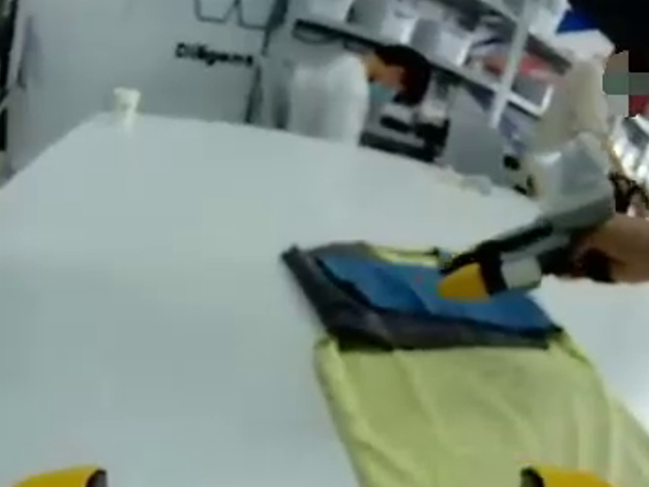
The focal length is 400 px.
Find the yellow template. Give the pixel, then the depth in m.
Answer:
[499, 448], 0.263 m

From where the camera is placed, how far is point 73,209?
43.5 cm

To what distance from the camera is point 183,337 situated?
291 mm

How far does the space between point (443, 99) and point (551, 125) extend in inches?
52.05

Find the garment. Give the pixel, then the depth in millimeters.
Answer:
(406, 300), 420 millimeters

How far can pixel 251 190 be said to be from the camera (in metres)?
0.63

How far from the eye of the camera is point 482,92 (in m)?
2.69

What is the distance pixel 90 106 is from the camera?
220.6cm

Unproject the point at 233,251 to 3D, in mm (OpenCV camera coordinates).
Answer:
(-102, 8, 435)

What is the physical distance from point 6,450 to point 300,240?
405 millimetres

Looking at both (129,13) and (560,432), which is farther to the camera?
(129,13)

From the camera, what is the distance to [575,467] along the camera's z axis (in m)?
0.25

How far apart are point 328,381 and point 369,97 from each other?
1365 millimetres

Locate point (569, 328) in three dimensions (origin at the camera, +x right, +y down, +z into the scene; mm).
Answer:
(374, 114, 506)

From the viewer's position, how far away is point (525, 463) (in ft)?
0.83

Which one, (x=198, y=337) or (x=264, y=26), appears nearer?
(x=198, y=337)

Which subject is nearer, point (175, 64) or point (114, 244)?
point (114, 244)

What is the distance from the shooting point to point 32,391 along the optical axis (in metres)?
0.20

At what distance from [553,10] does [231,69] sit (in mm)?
2483
